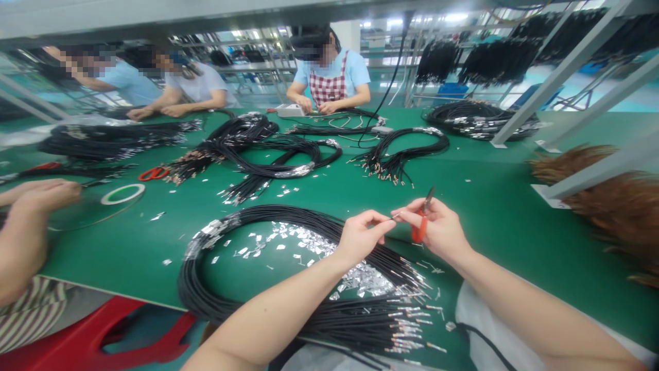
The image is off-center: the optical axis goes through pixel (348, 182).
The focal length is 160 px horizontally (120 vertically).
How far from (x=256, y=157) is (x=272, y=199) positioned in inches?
11.58

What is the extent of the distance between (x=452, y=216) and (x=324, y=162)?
43.6cm

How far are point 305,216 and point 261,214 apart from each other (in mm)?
113

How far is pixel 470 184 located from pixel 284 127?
0.883 meters

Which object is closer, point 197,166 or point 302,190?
point 302,190

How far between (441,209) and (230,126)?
96.2 cm

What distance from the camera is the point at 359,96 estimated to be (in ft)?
2.970

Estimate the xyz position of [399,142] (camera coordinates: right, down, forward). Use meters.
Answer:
(0.209, -0.219, 0.658)

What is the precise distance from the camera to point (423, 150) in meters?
0.588

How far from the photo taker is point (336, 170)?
53.5cm

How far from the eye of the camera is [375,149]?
586 mm

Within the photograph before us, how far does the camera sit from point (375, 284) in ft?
0.930

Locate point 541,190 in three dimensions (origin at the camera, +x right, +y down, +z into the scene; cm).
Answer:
(52.0, 2.6, 43.3)

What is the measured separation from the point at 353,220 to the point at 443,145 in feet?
1.885

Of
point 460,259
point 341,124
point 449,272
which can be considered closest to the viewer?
point 460,259

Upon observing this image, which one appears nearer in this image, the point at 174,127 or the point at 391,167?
the point at 391,167

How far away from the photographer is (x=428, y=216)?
0.818 ft

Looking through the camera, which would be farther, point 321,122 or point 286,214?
point 321,122

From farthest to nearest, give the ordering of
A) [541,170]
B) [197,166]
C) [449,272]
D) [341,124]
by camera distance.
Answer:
1. [341,124]
2. [197,166]
3. [541,170]
4. [449,272]

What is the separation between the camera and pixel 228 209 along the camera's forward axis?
44.2 centimetres

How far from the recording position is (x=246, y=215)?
38.8 cm

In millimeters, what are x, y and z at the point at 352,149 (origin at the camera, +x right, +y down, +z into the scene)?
(19, -170, 623)

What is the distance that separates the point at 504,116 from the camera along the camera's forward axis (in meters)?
0.705
